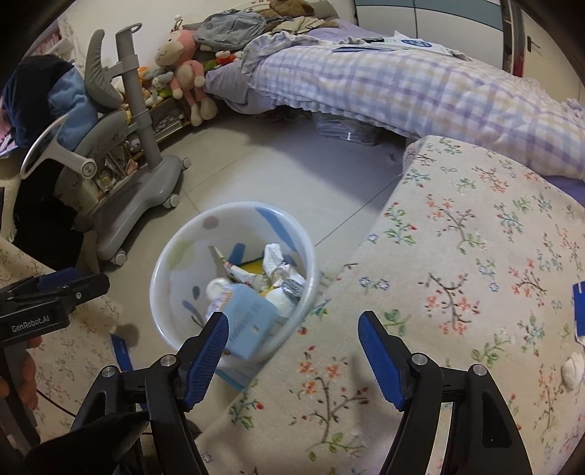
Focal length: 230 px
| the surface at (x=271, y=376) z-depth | 148mm |
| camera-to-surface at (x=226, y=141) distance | 1040mm |
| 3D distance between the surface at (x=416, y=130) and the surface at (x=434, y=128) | 48mm |
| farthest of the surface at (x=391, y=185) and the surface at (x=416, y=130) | the surface at (x=391, y=185) |
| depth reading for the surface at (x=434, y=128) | 327mm |
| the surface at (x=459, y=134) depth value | 290mm |
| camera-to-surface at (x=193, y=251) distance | 273mm |
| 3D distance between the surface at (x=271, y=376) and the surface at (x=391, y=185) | 689mm |
